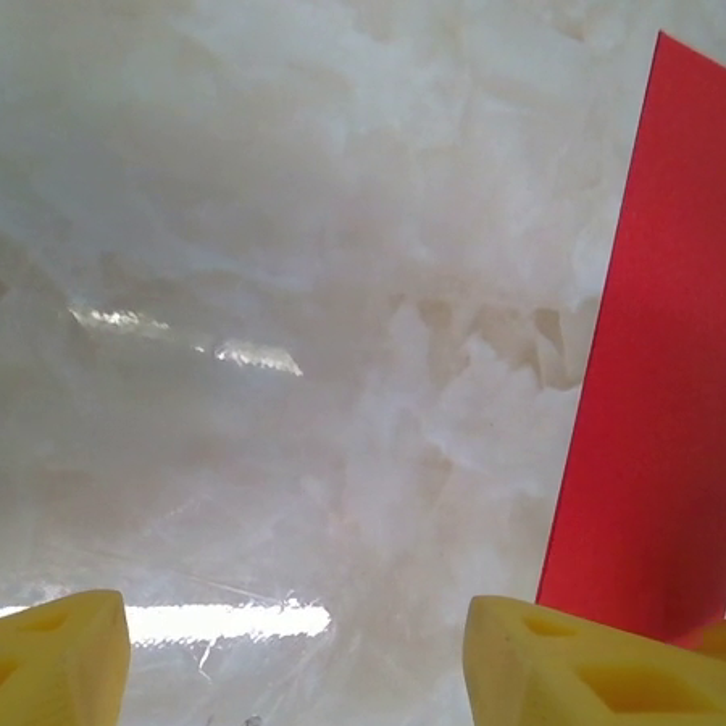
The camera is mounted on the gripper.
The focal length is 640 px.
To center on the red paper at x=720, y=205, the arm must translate right.
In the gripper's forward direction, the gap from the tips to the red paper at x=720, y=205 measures 12 cm.
